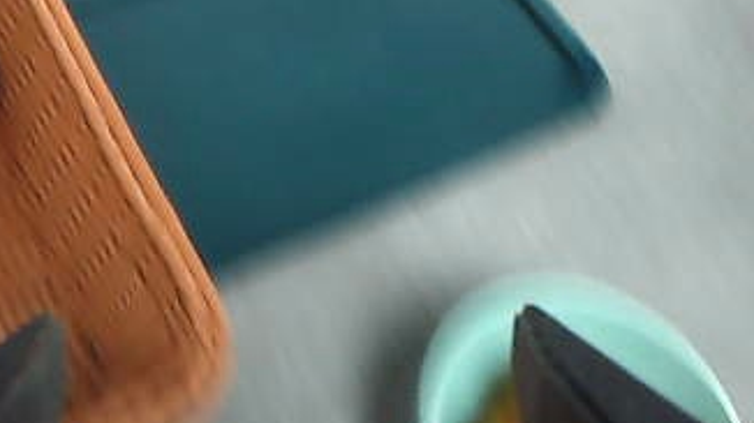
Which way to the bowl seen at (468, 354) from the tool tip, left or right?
Right
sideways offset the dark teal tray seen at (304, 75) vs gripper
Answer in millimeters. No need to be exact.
Right: 4 mm
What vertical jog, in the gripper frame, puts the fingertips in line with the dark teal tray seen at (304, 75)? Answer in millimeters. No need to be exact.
Down: 97 mm
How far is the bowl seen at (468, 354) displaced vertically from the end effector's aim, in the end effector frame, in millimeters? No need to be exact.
Down: 168 mm
